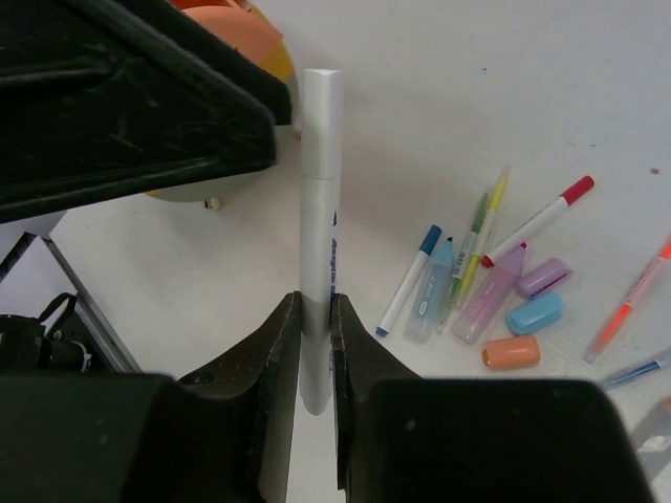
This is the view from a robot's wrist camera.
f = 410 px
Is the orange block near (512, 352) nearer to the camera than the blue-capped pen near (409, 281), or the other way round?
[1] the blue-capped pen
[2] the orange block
2
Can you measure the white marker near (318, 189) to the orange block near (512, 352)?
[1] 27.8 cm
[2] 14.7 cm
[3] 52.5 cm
1
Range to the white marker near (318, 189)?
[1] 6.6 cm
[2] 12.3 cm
2
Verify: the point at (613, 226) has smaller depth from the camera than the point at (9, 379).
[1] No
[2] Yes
1
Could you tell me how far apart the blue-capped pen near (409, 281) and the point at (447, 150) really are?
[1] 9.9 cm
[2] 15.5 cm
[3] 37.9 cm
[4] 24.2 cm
2
